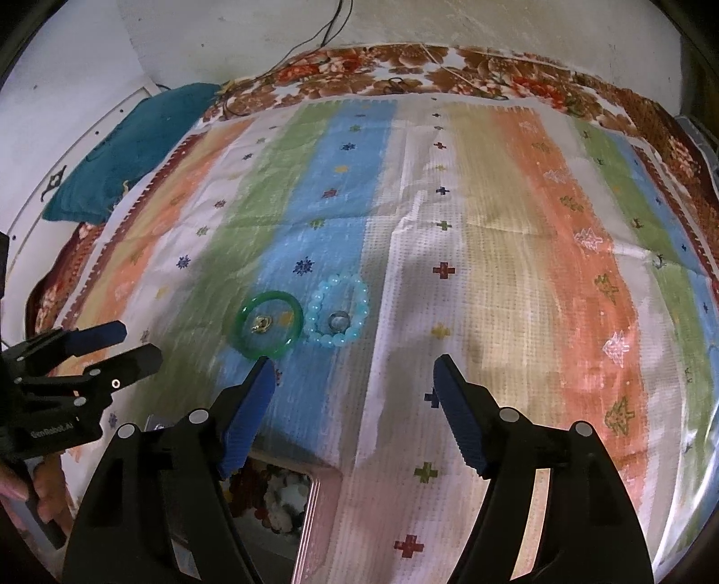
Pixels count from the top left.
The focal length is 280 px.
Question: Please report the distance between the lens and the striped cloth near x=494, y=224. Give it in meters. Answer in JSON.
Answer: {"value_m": 0.264}

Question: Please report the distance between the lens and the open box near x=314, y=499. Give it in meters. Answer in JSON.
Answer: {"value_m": 0.117}

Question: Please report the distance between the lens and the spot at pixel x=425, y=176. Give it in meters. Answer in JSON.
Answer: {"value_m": 0.322}

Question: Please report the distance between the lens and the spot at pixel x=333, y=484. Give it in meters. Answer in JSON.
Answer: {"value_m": 0.153}

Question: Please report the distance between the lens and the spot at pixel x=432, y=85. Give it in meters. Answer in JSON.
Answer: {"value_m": 0.493}

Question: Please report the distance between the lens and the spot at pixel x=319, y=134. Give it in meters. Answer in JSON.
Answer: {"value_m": 0.430}

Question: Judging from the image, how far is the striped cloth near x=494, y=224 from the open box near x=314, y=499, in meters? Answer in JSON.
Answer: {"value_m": 0.290}

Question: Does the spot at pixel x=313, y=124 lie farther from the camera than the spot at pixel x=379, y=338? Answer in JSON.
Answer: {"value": true}

